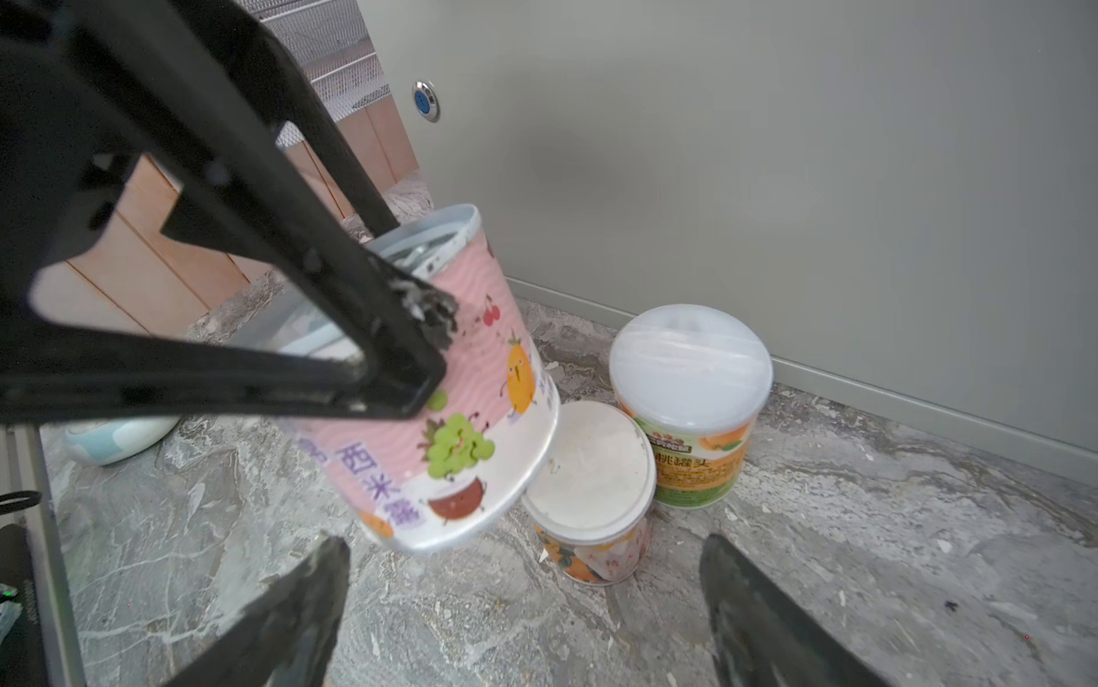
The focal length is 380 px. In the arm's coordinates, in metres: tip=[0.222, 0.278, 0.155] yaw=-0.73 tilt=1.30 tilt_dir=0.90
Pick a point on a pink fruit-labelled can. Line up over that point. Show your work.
Pink fruit-labelled can: pixel (474, 405)
Where the gripper would land: (586, 667)
Error right in the image: about -0.002 m
Error up in the image: about 0.021 m
Image right, in the arm's axes = (cos(yaw), sin(yaw)) = (cos(-0.73), sin(-0.73)) = (0.745, -0.667)
Image up, in the arm's axes = (-sin(yaw), cos(yaw)) = (0.667, 0.745)
Move = error right * image right + error up * image up = -0.002 * (0.745, -0.667) + 0.021 * (0.667, 0.745) = (0.013, 0.017) m
New position = tip + move = (0.222, 0.278) + (0.013, 0.017) = (0.235, 0.295) m
Distance to move = sqrt(0.013^2 + 0.017^2) = 0.021 m
Lined up before the move (within 0.02 m)? 0.021 >= 0.02, so no
